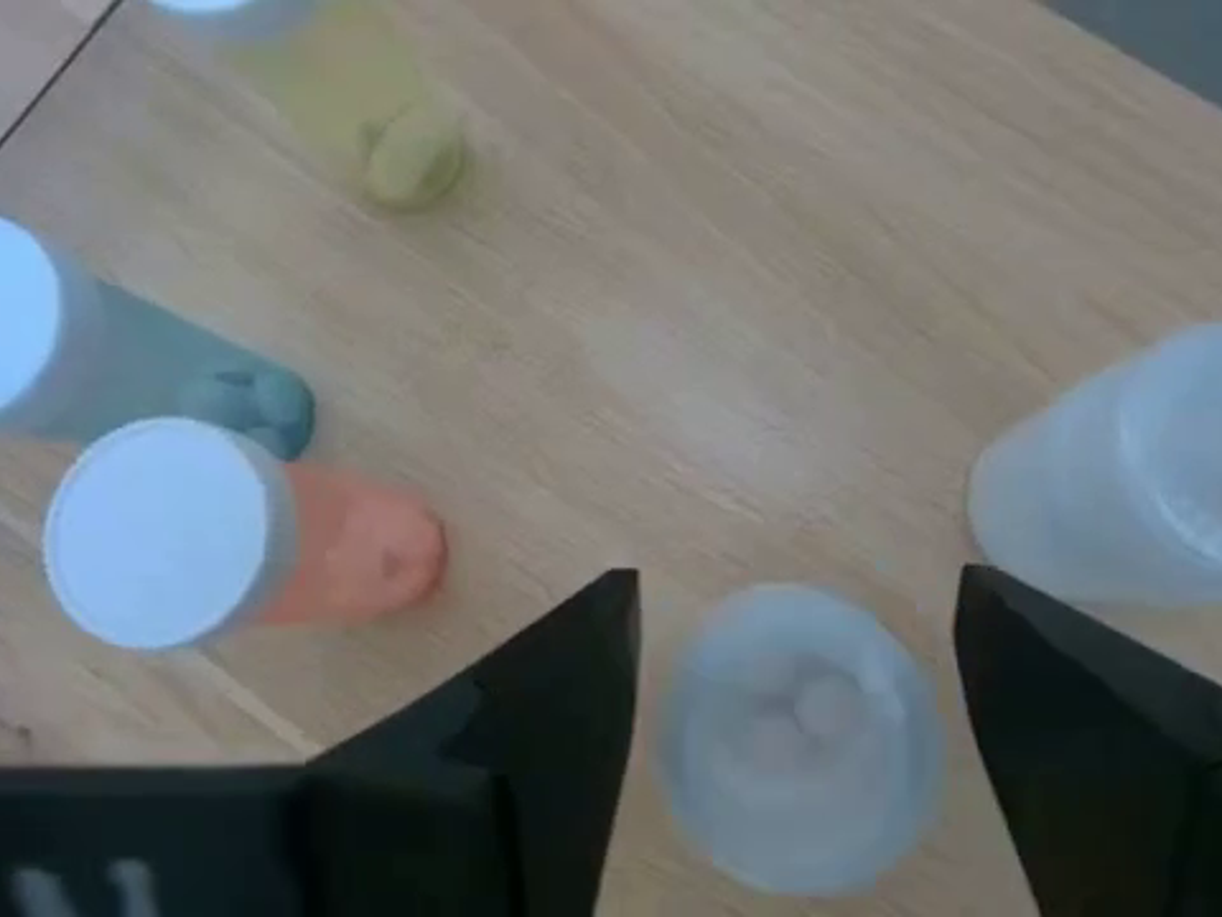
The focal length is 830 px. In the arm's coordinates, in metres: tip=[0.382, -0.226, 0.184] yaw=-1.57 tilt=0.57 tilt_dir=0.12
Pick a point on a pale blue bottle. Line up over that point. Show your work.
Pale blue bottle: pixel (42, 357)
Going straight down, the gripper lands at: (802, 614)
Error right in the picture ≈ -0.091 m
Error up in the picture ≈ 0.028 m
Picture right, in the arm's axes = (cos(yaw), sin(yaw)) = (cos(-1.57), sin(-1.57)) = (0.001, -1.000)
Picture up, in the arm's axes = (-sin(yaw), cos(yaw)) = (1.000, 0.001)
Move = error right × picture right + error up × picture up = -0.091 × (0.001, -1.000) + 0.028 × (1.000, 0.001) = (0.028, 0.091) m
New position = tip + move = (0.382, -0.226) + (0.028, 0.091) = (0.410, -0.135) m
Length of the move = √(0.028² + 0.091²) = 0.095 m
Lined up before the move (within 0.02 m)? 0.095 ≥ 0.02, so no
